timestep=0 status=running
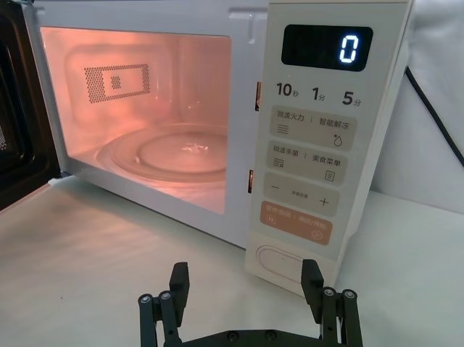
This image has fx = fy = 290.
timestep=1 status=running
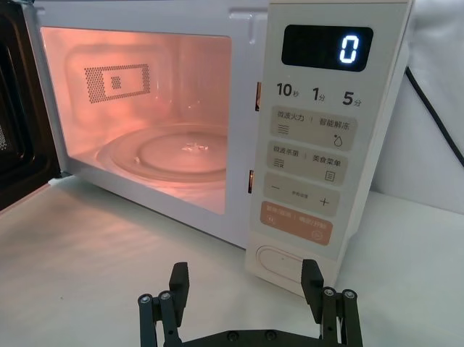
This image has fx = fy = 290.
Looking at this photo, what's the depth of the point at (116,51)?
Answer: About 47.8 centimetres from the camera.
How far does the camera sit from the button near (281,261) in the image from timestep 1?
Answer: 25.5 centimetres or so.
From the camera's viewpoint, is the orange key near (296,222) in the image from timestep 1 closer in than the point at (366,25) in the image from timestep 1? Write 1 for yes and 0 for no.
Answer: 0
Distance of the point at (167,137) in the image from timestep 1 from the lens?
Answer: Roughly 51.6 centimetres from the viewpoint.
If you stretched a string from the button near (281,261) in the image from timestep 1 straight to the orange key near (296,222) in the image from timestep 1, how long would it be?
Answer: approx 4.6 centimetres
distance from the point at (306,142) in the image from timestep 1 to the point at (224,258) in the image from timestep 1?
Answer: Around 17.5 centimetres, point to point.
